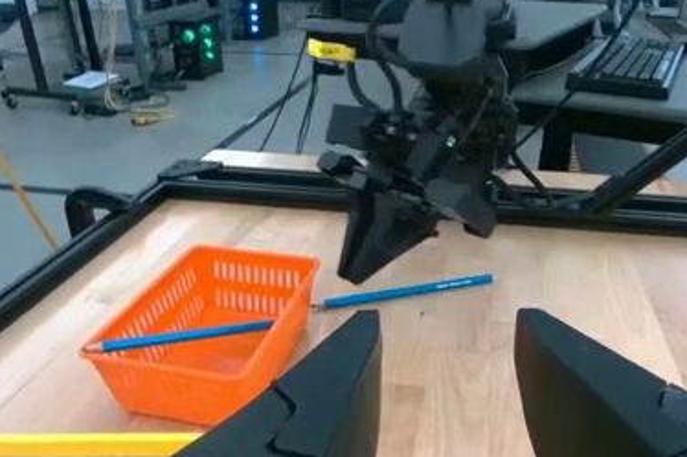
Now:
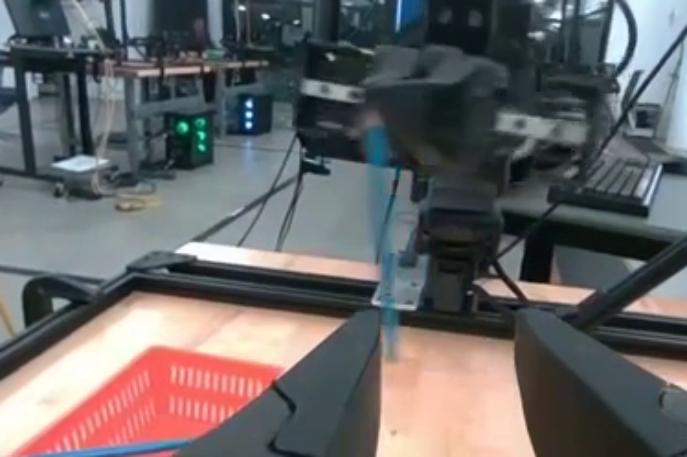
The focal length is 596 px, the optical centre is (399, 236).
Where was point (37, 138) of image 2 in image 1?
[44, 56]
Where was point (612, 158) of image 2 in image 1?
[632, 41]
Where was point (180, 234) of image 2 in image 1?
[202, 142]
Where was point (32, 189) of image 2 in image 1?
[47, 109]
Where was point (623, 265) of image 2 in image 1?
[641, 148]
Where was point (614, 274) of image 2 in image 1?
[631, 158]
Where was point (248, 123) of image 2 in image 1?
[254, 27]
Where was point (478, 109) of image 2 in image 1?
moved
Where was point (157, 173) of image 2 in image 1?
[168, 85]
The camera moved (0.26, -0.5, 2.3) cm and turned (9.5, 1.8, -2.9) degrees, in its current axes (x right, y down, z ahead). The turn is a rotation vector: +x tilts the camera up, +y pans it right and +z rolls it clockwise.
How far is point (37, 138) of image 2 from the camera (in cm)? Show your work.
Match in image 1: (44, 56)
Lens distortion: small
With the camera's turn undone = (44, 56) rotated by (-9.5, -1.8, 2.9) degrees = (39, 140)
Shift in x = 39 - 37 = 2 px, too small to triangulate
Depth ≈ 464.4 cm
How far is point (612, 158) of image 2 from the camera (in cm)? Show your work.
Match in image 1: (632, 41)
Lens distortion: small
With the camera's turn undone = (632, 41) rotated by (-9.5, -1.8, 2.9) degrees = (609, 158)
Shift in x = 609 - 612 = -3 px, too small to triangulate
Depth ≈ 123.2 cm
